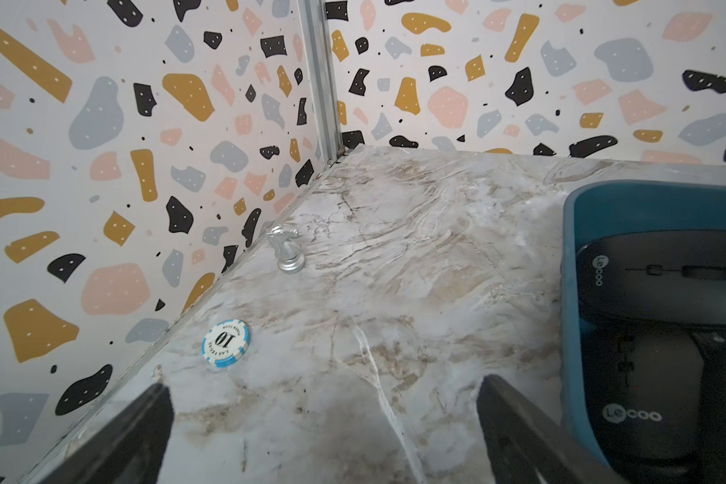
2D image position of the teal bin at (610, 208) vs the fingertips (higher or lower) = Higher.
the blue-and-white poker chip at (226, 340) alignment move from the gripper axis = Left: 7.9 cm, down: 11.2 cm.
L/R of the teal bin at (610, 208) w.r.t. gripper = Right.
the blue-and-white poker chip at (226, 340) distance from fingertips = 18.7 cm.
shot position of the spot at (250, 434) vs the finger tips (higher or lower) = Lower.
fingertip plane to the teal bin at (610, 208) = 15.6 cm.
